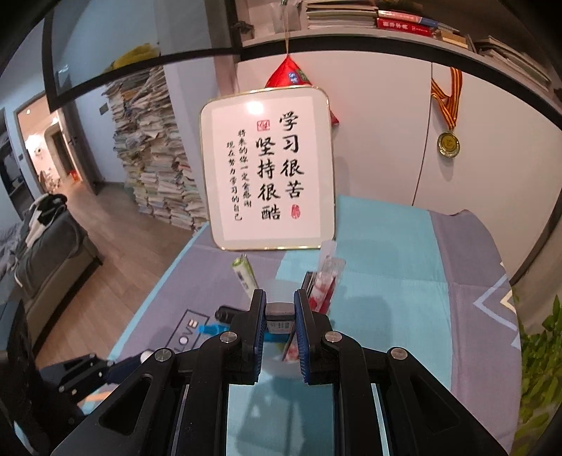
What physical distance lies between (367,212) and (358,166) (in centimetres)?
22.5

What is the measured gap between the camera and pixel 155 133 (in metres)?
0.824

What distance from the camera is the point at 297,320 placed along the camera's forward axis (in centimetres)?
10.3

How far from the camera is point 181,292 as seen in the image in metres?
0.289

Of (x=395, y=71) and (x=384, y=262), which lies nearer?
(x=384, y=262)

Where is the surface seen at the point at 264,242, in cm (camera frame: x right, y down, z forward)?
(-2.2, 0.4, 32.6)

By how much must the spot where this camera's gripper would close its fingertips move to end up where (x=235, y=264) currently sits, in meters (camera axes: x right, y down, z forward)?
(-0.034, -0.019, 0.028)

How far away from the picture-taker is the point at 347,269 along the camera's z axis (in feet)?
0.946

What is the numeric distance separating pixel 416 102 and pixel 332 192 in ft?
1.150

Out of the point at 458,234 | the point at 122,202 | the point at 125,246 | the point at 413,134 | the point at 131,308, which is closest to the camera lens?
the point at 458,234

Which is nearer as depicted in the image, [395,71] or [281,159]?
[281,159]

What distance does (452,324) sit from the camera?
19.6 cm

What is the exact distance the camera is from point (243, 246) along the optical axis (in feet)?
1.089

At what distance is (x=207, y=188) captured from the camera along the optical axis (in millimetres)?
310

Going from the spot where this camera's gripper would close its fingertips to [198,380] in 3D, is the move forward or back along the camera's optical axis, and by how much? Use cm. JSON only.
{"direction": "back", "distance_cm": 7.5}

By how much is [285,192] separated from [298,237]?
0.230 ft

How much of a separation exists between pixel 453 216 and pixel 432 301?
0.752 feet

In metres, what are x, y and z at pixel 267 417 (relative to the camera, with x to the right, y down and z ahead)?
(-0.012, 0.178, 0.163)

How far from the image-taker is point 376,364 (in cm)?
6.8

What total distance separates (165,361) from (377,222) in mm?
365

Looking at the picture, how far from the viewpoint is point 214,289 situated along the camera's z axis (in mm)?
289

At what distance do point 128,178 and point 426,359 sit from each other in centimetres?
174.3

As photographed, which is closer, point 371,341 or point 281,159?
point 371,341

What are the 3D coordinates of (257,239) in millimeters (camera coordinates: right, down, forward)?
(-33, -1, 326)

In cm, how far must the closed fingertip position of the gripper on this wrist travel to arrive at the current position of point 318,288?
2.5

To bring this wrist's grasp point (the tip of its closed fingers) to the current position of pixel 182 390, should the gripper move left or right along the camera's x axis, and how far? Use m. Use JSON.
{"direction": "left", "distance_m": 0.038}

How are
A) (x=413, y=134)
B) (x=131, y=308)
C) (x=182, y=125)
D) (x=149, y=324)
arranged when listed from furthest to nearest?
1. (x=131, y=308)
2. (x=182, y=125)
3. (x=413, y=134)
4. (x=149, y=324)
